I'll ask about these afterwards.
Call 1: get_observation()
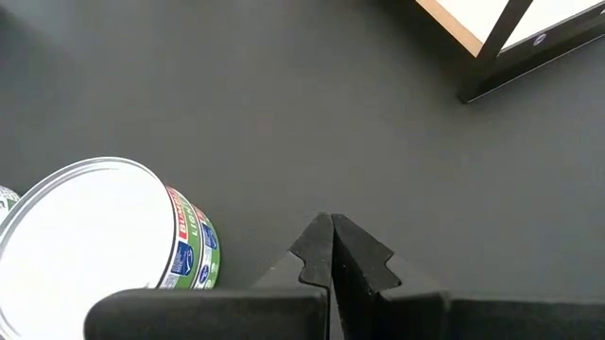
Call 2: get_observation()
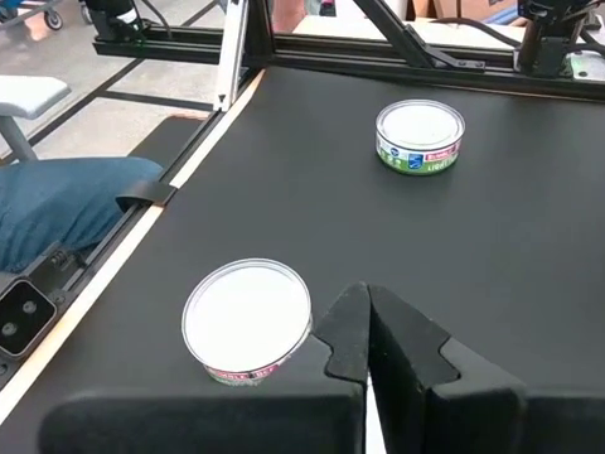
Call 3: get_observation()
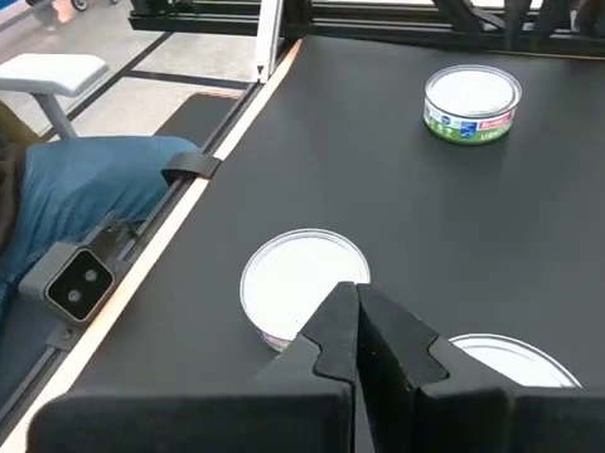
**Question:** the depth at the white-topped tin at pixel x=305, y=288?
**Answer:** Around 267 mm.

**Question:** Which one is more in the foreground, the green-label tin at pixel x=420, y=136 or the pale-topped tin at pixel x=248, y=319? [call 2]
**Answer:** Should be the pale-topped tin.

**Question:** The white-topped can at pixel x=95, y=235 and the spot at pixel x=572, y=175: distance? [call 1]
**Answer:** The distance is about 264 mm.

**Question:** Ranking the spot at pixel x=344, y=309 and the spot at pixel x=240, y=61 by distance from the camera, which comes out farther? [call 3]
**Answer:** The spot at pixel x=240, y=61 is deeper.

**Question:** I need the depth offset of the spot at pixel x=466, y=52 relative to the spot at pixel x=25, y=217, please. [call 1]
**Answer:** Estimated 95 mm.

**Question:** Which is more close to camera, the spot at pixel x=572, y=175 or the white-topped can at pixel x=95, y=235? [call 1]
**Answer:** The white-topped can at pixel x=95, y=235 is closest.

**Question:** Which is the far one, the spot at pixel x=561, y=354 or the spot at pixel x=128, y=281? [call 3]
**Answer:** The spot at pixel x=128, y=281, I'd say.

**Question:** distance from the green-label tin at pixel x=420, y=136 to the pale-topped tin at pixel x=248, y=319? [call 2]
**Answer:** Roughly 236 mm in a straight line.

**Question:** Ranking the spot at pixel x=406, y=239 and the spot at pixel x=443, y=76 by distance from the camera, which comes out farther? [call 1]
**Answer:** That's the spot at pixel x=443, y=76.

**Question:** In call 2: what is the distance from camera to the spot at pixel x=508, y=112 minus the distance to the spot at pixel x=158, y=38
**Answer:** Depth difference is -196 mm.

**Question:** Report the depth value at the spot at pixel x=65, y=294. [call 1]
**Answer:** Its depth is about 123 mm.

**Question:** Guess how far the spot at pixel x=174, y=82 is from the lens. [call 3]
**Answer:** The depth is 2171 mm.

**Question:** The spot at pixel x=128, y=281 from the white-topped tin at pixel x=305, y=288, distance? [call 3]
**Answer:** Somewhere around 158 mm.

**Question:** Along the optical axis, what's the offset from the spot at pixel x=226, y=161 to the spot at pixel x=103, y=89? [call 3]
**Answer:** About 1809 mm further away.

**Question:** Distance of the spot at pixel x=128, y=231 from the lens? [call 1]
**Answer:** About 132 mm.

